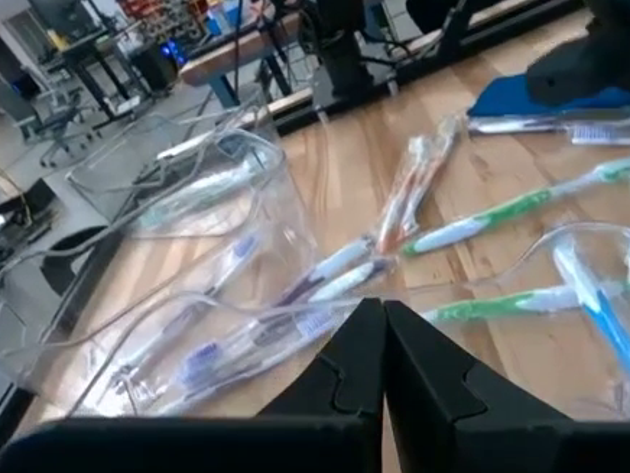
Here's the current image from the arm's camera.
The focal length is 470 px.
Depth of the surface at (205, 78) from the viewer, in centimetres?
173.6 centimetres.

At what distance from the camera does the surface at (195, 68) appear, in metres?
1.717 metres.

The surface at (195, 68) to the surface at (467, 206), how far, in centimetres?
154.4 centimetres.

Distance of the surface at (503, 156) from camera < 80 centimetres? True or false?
True.

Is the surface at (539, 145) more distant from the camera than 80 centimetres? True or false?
False.

